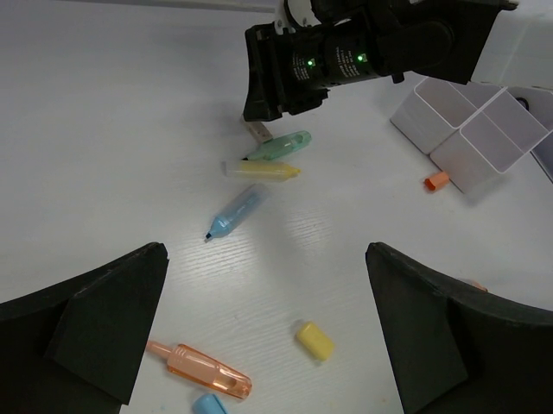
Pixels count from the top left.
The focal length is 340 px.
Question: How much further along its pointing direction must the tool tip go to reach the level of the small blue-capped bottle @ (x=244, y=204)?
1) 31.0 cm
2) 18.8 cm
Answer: 2)

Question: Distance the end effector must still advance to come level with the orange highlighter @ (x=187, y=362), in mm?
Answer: 7 mm

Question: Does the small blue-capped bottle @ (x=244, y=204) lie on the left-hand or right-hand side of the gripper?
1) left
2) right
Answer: 1)

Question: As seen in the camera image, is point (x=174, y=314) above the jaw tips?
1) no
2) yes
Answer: 1)

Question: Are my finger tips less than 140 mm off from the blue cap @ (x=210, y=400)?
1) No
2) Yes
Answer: 1)

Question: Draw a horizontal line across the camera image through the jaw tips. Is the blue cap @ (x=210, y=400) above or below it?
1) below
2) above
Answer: 1)

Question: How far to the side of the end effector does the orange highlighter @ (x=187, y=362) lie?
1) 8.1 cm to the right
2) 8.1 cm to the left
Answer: 2)

